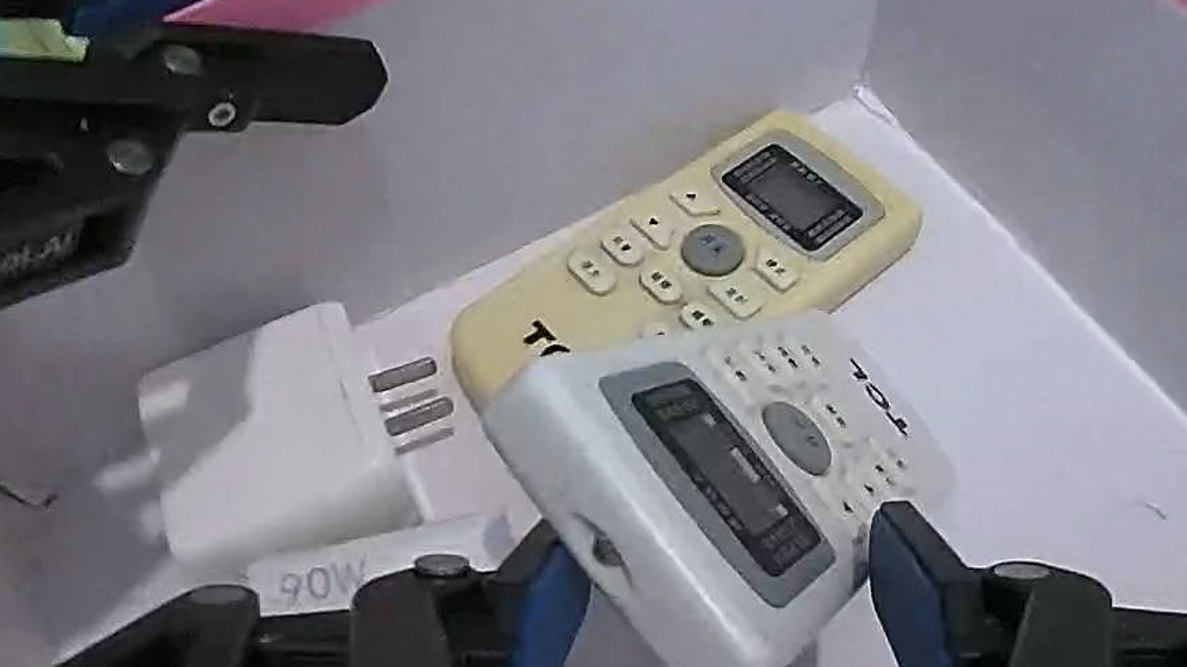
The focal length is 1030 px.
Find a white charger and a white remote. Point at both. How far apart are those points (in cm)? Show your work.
White charger: pixel (274, 435), depth: about 20.8 cm
White remote: pixel (714, 477), depth: about 13.0 cm
Difference across the image: about 9.8 cm
Depth difference = 20.8 - 13.0 = 7.8 cm
Straight-line distance = sqrt(difference across the image^2 + depth difference^2) = sqrt(9.8^2 + 7.8^2) = 12.5 cm
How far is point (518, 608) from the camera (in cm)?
10.3
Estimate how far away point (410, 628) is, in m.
0.085
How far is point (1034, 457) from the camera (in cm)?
24.7
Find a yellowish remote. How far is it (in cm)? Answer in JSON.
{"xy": [776, 224], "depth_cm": 26.1}
